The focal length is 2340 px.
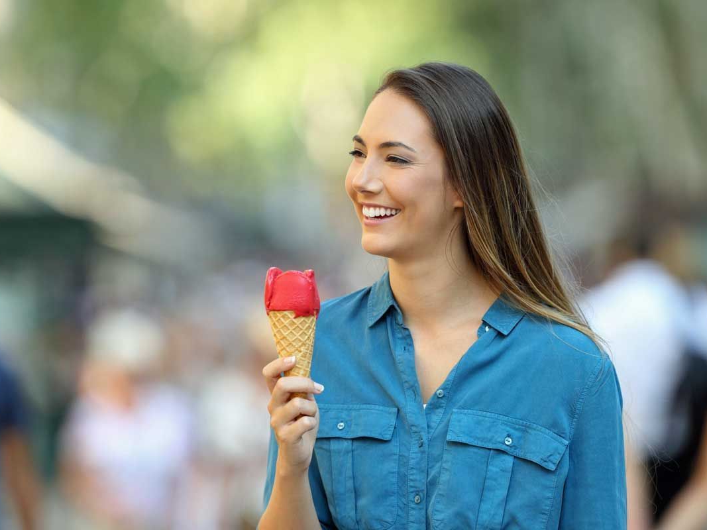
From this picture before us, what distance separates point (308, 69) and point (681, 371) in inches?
1446

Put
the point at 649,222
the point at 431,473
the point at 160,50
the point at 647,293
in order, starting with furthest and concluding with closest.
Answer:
1. the point at 160,50
2. the point at 649,222
3. the point at 647,293
4. the point at 431,473

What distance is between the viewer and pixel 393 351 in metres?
6.33

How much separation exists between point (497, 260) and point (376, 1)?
134ft

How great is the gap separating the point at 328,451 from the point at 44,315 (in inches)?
975

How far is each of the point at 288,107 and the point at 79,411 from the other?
116 feet

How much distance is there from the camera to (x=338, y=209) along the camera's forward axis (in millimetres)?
60532

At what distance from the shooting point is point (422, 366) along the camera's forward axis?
6293 millimetres

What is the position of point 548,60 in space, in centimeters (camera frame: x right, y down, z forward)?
(377, -396, 4525)

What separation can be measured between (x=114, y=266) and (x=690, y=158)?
10.8 metres

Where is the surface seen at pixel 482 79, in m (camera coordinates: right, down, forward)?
(0.35, -0.50, 6.36)

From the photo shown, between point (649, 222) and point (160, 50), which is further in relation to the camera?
point (160, 50)

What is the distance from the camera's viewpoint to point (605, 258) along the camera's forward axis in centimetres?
1451

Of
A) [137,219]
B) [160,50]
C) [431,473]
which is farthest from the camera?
[160,50]

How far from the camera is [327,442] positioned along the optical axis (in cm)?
625

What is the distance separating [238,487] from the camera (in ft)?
54.8

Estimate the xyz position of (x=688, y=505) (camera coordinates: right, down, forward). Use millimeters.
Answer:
(1614, 1160, 11256)

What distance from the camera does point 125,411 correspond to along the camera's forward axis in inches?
633

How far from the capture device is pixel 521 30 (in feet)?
152

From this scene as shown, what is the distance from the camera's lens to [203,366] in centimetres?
2355

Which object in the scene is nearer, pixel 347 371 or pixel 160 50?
pixel 347 371

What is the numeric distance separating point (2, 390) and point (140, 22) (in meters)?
37.8
